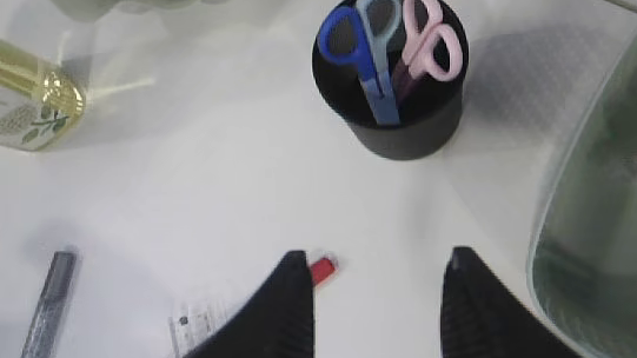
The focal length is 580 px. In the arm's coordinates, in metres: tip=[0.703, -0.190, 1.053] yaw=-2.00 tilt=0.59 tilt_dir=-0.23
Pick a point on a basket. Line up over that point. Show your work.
Basket: at (565, 236)
Where the gripper would land: (420, 241)
Gap right in the image ≈ 0.092 m
Gap up in the image ≈ 0.003 m
Image right, in the arm's axes = (cos(yaw), sin(yaw)) = (cos(-2.00), sin(-2.00)) = (-0.416, -0.909)
Image up, in the arm's axes = (-sin(yaw), cos(yaw)) = (0.909, -0.416)
Move = gap right × image right + gap up × image up = 0.092 × (-0.416, -0.909) + 0.003 × (0.909, -0.416) = (-0.036, -0.085) m
Target = tip + move = (0.703, -0.190) + (-0.036, -0.085) = (0.667, -0.275) m
Length of the move = √((-0.036)² + (-0.085)²) = 0.092 m
Lined up already (within 0.02 m)? 0.092 ≥ 0.02, so no
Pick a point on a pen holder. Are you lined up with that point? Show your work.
Pen holder: at (407, 139)
Where the gripper would land: (420, 241)
Gap right in the image ≈ -0.003 m
Gap up in the image ≈ 0.057 m
Image right, in the arm's axes = (cos(yaw), sin(yaw)) = (cos(-2.00), sin(-2.00)) = (-0.416, -0.909)
Image up, in the arm's axes = (-sin(yaw), cos(yaw)) = (0.909, -0.416)
Move = gap right × image right + gap up × image up = -0.003 × (-0.416, -0.909) + 0.057 × (0.909, -0.416) = (0.053, -0.021) m
Target = tip + move = (0.703, -0.190) + (0.053, -0.021) = (0.756, -0.211) m
Length of the move = √(0.053² + (-0.021)²) = 0.057 m
Lined up (within 0.02 m)? 0.057 ≥ 0.02, so no
